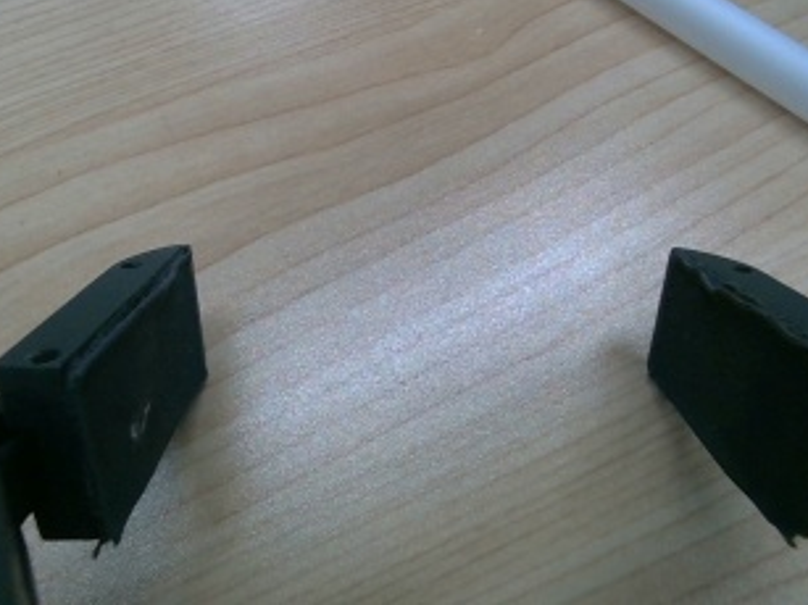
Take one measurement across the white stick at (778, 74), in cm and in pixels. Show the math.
Actual size ≈ 1.4 cm
Edge pixels: (765, 96), (799, 42)
Apparent size = √((799 - 765)² + (96 - 42)²) = 64 px
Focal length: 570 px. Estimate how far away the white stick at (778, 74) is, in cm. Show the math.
Distance = focal length × actual size / apparent size = 570 × 1.4 / 64 = 12.5 cm
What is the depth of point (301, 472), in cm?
9.6
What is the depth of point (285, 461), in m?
0.097
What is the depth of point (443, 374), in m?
0.104
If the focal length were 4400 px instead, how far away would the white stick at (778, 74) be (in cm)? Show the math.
Distance = focal length × actual size / apparent size = 4400 × 1.4 / 64 = 96.2 cm
